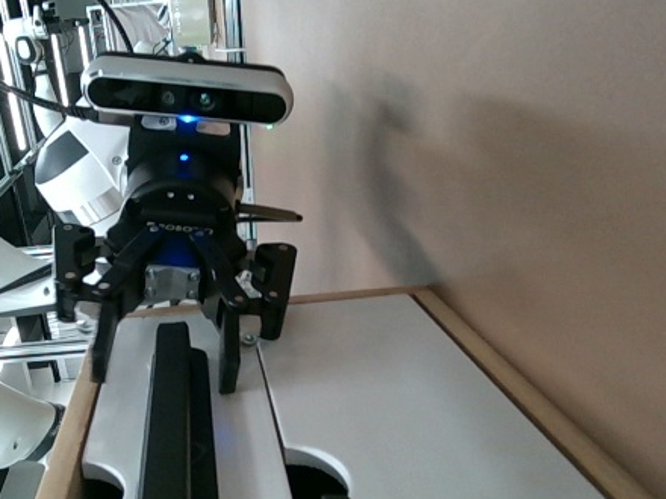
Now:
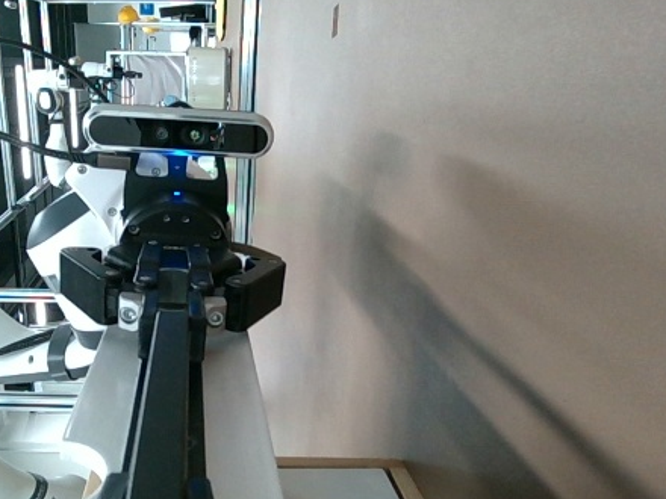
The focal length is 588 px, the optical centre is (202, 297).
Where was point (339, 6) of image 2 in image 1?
out of view
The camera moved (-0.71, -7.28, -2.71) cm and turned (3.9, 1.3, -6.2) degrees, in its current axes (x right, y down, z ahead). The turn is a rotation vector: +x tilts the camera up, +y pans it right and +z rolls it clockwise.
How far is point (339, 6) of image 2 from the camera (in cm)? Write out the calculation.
Same point in image 1: out of view, so can't triangulate
Estimated depth ~ 58.0 cm
